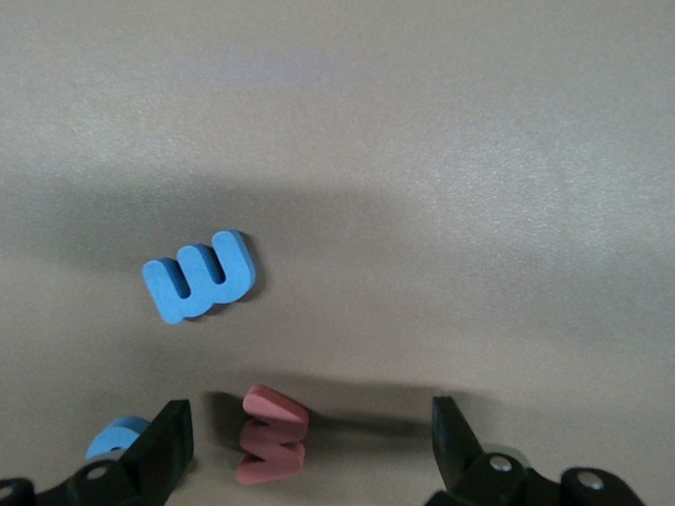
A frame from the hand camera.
Please compute the straight-line distance between the blue letter at [201, 276] and the red letter at [272, 434].
Answer: 63 mm
Jaw opening for the red letter at [272, 434]?
Answer: 23 mm
Longest side of the red letter at [272, 434] — how long?
Answer: 33 mm
